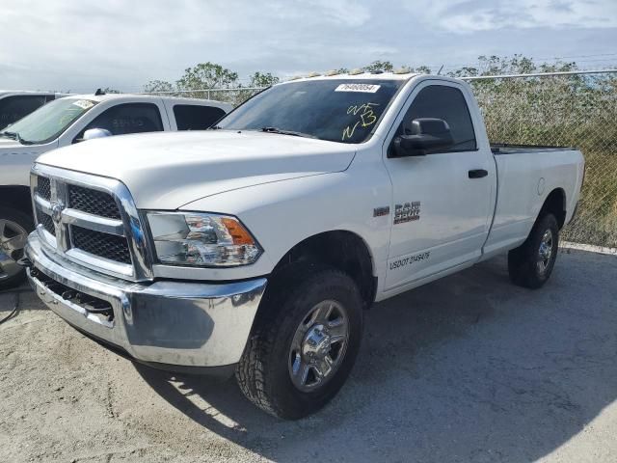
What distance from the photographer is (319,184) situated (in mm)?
2975

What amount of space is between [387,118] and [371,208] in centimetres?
74

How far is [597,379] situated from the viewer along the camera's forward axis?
3.76 m

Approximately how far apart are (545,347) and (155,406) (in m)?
2.97

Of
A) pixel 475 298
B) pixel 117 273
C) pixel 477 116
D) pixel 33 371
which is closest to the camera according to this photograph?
pixel 117 273

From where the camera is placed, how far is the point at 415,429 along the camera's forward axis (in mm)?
3078

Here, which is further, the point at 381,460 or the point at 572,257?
the point at 572,257

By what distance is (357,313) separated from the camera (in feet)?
10.7

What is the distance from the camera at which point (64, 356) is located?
3779mm

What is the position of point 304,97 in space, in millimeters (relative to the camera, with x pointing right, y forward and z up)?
(-33, 4117, 1016)

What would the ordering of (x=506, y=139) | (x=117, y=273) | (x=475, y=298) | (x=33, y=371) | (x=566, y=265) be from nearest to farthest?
(x=117, y=273)
(x=33, y=371)
(x=475, y=298)
(x=566, y=265)
(x=506, y=139)

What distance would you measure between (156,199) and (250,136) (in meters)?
1.29

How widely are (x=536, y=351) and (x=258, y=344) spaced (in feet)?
8.18

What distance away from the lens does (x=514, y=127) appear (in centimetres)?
931

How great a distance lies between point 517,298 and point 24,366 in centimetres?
440

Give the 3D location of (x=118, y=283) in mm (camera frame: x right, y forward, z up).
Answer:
(-924, 2625, -250)

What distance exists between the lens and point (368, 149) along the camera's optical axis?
3.38 meters

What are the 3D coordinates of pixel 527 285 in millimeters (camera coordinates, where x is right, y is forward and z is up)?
(2297, 5664, -560)

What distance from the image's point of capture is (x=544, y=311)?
16.8ft

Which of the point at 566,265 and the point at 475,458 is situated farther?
the point at 566,265

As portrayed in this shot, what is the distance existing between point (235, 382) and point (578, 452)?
205 centimetres

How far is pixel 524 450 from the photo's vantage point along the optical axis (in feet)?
9.57

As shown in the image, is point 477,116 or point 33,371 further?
point 477,116
